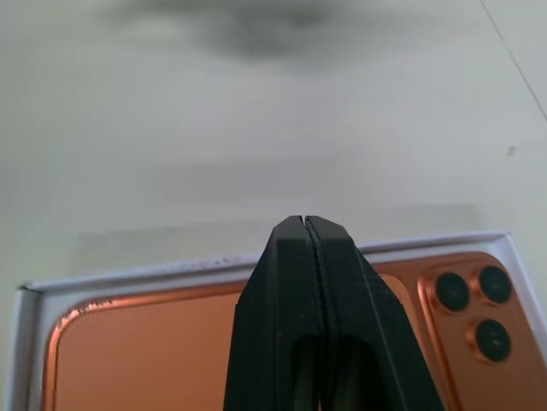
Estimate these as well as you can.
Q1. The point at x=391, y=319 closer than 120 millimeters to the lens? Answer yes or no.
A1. yes

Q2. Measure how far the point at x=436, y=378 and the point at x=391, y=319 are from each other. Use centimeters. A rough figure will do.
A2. approx 8 centimeters

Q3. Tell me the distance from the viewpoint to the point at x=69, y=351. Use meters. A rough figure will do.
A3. About 0.11 meters from the camera.

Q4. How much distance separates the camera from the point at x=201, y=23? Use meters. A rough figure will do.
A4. Roughly 0.19 meters from the viewpoint.

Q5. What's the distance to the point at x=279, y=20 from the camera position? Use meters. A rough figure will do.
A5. Estimated at 0.20 meters.

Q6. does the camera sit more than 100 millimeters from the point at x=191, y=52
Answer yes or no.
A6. yes

